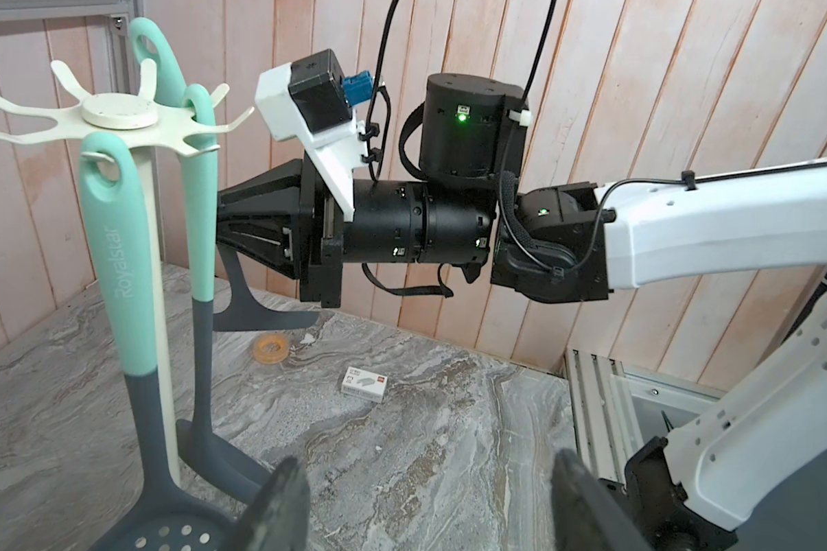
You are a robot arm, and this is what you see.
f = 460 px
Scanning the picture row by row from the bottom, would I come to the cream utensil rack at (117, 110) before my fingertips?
no
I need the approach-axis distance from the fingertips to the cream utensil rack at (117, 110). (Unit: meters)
0.124 m
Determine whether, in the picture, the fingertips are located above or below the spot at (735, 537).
above
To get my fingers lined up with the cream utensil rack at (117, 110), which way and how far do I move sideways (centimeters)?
12.8 cm to the left
